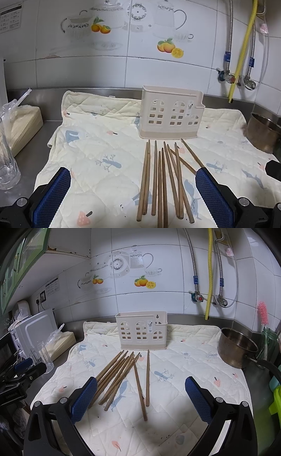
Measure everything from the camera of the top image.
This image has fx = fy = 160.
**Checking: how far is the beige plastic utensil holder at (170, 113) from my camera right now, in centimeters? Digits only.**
42.4

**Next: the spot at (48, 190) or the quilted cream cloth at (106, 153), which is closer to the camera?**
spot at (48, 190)

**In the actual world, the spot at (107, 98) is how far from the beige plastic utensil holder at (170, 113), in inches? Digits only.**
8.0

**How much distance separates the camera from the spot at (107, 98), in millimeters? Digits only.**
489

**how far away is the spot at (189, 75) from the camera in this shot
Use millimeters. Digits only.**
552

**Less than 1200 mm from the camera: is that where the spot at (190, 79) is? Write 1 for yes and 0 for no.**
1

